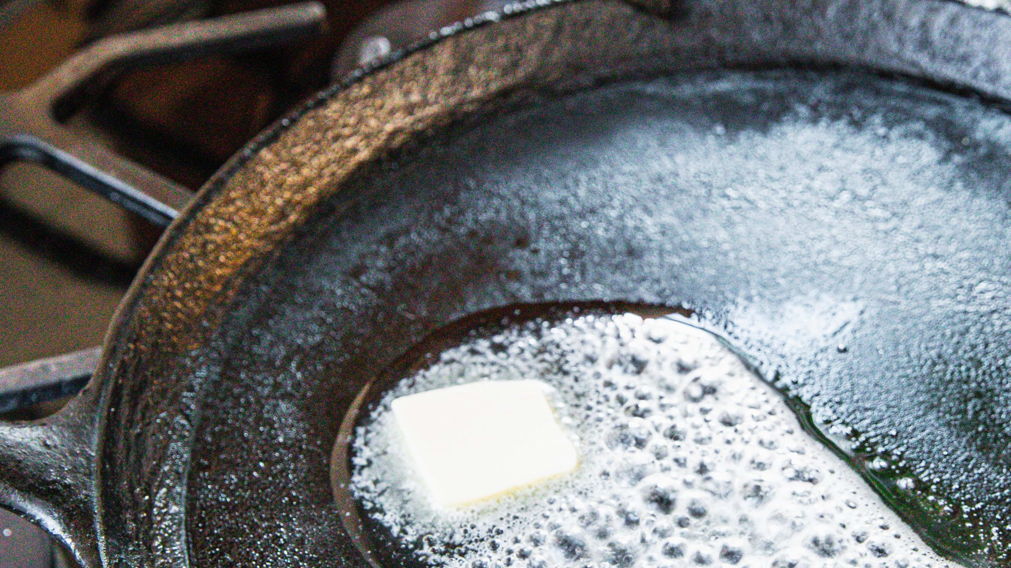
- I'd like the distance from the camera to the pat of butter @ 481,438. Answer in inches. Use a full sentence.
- Relative to the camera, the pat of butter @ 481,438 sits at a depth of 15.5 inches.
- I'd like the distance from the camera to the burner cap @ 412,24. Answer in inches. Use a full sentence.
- Relative to the camera, the burner cap @ 412,24 sits at a depth of 19.9 inches.
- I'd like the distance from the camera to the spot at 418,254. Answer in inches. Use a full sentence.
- Relative to the camera, the spot at 418,254 sits at a depth of 16.6 inches.
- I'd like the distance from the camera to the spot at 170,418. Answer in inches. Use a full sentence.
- Relative to the camera, the spot at 170,418 sits at a depth of 15.3 inches.
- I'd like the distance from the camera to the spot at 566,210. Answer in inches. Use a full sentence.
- Relative to the camera, the spot at 566,210 sits at a depth of 16.9 inches.
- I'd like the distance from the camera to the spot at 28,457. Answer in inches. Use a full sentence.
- Relative to the camera, the spot at 28,457 sits at a depth of 14.6 inches.
